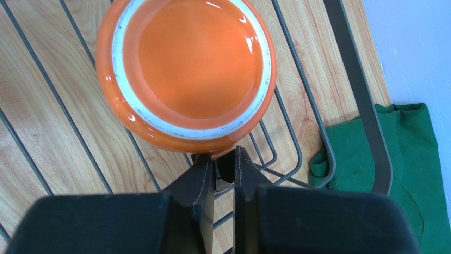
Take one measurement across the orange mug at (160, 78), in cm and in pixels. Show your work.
Physical span: about 8.0 cm
Endpoints: (98, 78), (275, 78)
Apparent span = 275 - 98 = 177 px
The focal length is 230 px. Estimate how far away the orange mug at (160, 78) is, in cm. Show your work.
Distance from the camera = focal length * physical span / apparent span = 230 * 8.0 / 177 = 10.4 cm
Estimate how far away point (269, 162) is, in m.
0.238
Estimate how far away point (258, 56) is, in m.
0.113
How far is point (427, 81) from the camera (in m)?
0.273
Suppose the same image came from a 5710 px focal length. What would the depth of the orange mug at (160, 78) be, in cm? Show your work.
Distance from the camera = focal length * physical span / apparent span = 5710 * 8.0 / 177 = 258.1 cm
